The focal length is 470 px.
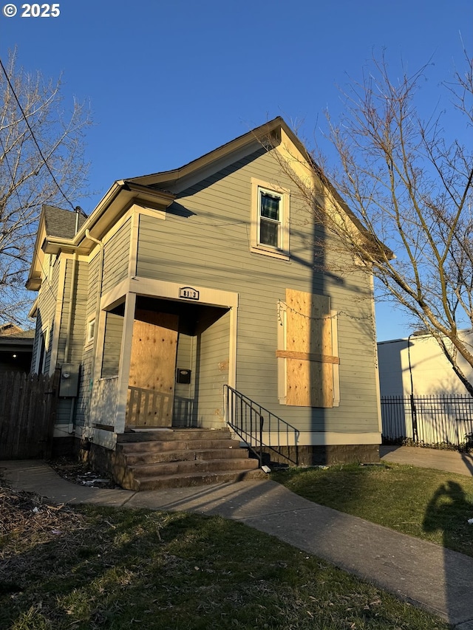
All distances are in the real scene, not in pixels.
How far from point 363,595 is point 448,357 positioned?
4.11m

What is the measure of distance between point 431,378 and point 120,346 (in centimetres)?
1401

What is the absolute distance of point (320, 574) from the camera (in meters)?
3.85

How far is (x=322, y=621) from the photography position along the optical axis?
306 cm

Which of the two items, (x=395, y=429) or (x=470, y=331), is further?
(x=395, y=429)

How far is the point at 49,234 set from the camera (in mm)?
12492

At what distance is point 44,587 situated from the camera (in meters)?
3.47

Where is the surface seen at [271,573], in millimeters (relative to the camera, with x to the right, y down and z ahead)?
(288, 2124, 3840)

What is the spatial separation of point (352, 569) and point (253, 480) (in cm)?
393

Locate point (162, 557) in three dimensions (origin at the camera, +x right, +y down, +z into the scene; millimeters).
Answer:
(-654, 2163, 4160)

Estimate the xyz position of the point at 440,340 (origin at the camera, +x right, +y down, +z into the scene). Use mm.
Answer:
(3014, 371, 6898)

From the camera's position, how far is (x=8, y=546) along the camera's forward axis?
14.1 feet

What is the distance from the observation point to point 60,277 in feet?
40.9

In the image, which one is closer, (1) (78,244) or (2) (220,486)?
(2) (220,486)

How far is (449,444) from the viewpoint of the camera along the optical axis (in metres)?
17.2

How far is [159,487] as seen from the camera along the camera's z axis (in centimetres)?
701

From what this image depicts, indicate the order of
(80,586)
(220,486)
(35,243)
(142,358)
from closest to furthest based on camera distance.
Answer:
(80,586), (220,486), (142,358), (35,243)

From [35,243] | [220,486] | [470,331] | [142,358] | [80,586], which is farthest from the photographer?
[35,243]

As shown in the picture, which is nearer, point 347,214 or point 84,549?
point 84,549

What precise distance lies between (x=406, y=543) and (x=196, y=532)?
222 cm

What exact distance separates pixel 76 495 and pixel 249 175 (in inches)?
303

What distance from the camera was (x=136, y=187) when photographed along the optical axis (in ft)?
28.6

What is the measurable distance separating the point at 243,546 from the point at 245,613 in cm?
139
